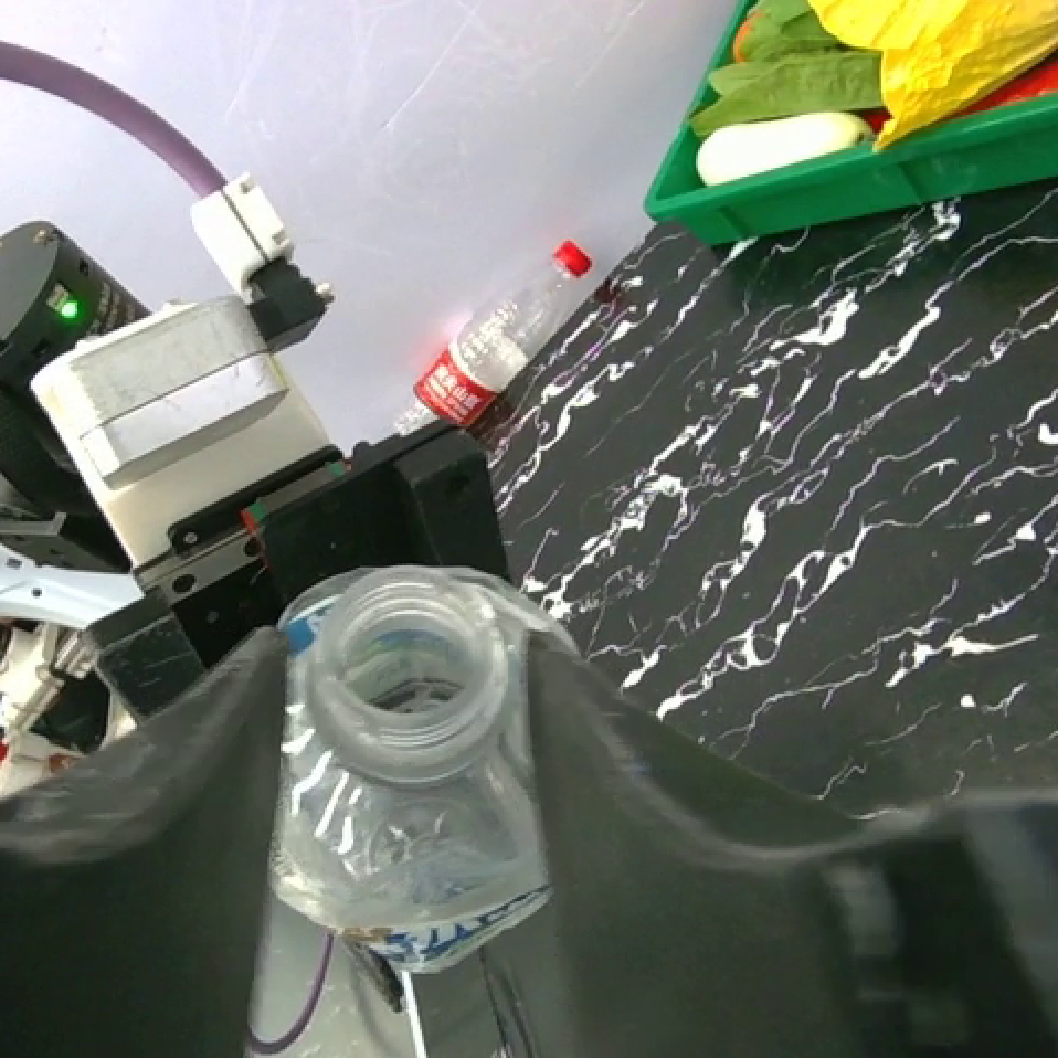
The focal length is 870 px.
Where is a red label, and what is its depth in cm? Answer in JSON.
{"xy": [449, 392], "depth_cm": 77.8}
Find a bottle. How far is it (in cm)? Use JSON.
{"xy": [405, 822], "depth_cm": 14.4}
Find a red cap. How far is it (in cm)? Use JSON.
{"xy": [577, 263], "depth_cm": 73.7}
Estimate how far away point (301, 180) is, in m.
0.695
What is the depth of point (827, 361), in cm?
52.1
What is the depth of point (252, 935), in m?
0.115
